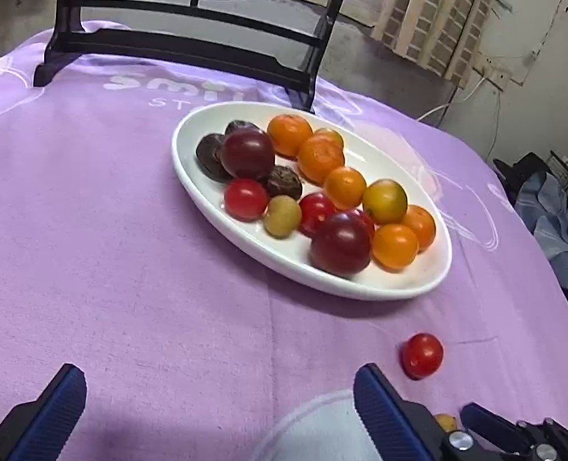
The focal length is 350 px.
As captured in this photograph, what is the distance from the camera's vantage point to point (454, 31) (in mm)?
808

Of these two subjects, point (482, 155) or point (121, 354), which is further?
point (482, 155)

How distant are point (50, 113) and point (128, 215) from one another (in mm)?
173

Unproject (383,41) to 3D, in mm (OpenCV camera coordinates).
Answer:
(308, -548, 879)

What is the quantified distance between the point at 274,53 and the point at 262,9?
15.4cm

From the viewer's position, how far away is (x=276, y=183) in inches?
10.45

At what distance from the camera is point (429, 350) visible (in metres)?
0.207

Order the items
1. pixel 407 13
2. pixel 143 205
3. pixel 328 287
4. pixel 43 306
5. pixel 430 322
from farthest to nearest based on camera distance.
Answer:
pixel 407 13 → pixel 430 322 → pixel 143 205 → pixel 328 287 → pixel 43 306

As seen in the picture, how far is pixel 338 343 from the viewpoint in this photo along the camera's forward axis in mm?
210

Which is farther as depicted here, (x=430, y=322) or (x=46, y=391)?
(x=430, y=322)

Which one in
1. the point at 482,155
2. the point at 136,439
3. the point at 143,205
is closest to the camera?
the point at 136,439

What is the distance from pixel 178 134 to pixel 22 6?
3.608 feet

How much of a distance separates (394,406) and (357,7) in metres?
1.121

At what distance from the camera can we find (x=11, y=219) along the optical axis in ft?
0.588

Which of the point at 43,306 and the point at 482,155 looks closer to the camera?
the point at 43,306

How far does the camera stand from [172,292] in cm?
19.2

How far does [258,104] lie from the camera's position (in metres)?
0.361

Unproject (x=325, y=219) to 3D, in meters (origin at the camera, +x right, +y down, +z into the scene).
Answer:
(0.027, -0.008, 0.227)

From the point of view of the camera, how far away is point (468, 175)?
52.7 cm

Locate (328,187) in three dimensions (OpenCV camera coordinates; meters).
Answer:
(0.038, -0.037, 0.294)

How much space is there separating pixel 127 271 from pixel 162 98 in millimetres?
246

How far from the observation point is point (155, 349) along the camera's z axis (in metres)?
0.163

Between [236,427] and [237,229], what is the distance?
10.7 cm
